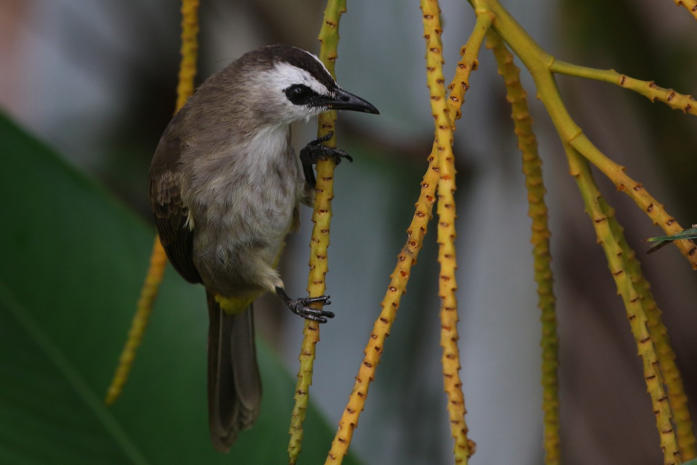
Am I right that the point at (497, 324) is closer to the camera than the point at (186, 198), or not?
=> nope
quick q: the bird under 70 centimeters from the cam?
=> yep
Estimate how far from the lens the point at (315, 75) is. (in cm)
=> 40.5 centimeters
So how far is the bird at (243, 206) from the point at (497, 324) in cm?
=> 19.2 centimeters
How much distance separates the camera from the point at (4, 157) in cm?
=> 40.5 centimeters
